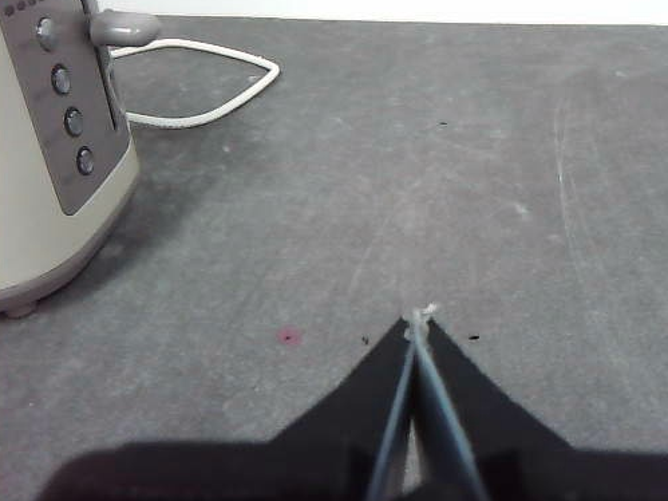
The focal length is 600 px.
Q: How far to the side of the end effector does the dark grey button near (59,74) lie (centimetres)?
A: Should be 16.4 cm to the left.
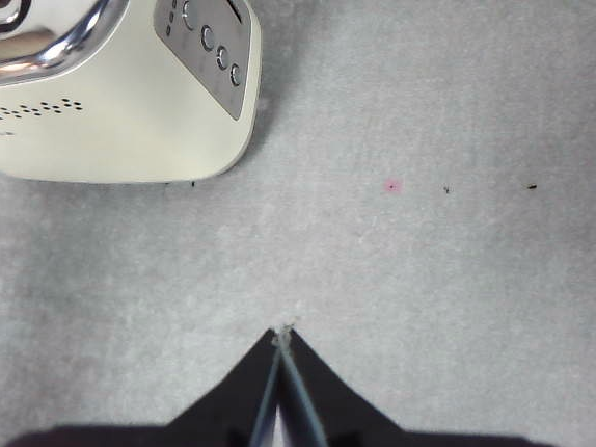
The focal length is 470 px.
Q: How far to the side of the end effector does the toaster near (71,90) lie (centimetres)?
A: Should be 10.5 cm to the left.
